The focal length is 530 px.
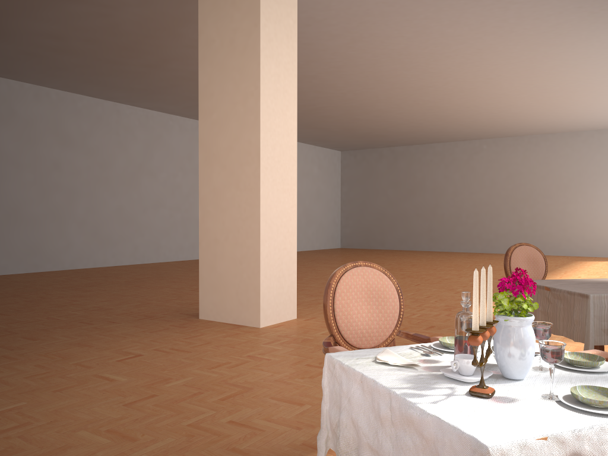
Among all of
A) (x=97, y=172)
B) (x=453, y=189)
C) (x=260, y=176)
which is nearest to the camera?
(x=260, y=176)

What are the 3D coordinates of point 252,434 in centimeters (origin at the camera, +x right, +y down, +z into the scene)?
(-27, 104, 274)

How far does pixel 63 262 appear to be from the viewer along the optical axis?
1180cm

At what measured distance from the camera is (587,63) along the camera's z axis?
963 cm

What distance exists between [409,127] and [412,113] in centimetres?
226

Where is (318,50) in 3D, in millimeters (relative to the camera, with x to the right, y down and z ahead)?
(247, -3115, 8930)

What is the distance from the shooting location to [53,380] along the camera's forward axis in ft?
12.0

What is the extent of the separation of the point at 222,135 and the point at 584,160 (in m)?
14.8

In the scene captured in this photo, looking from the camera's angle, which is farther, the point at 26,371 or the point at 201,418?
the point at 26,371

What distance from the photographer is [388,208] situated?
67.7 ft

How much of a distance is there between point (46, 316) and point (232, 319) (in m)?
2.24

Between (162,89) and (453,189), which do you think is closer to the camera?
(162,89)

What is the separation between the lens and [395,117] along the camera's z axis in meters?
14.6

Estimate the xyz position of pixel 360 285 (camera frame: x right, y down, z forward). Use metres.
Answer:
(0.25, 0.22, 2.31)

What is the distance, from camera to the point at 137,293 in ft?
26.6

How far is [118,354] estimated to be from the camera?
14.4ft

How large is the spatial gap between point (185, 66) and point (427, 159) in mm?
11951

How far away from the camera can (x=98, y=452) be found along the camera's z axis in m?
2.52

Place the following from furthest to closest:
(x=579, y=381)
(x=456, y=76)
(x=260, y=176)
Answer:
(x=456, y=76) > (x=260, y=176) > (x=579, y=381)

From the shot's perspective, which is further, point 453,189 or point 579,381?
point 453,189

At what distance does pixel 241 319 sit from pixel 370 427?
427 centimetres

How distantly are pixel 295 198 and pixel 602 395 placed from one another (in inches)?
190

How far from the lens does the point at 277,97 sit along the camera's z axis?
5650mm
